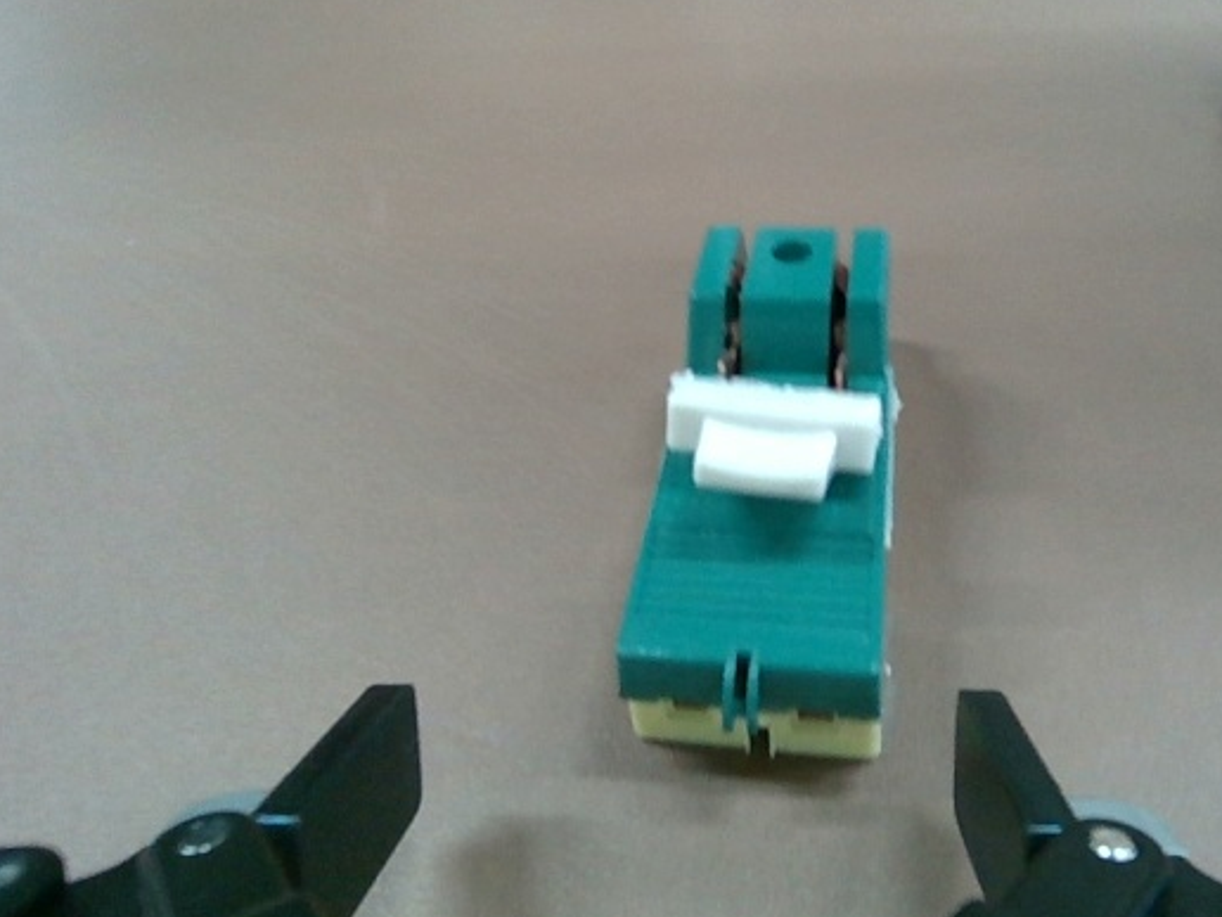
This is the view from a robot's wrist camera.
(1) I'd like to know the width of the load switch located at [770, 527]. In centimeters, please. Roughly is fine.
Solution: roughly 4 cm
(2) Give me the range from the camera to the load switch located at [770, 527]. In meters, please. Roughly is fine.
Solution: roughly 0.17 m
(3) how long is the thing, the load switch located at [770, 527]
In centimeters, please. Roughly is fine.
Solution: roughly 11 cm
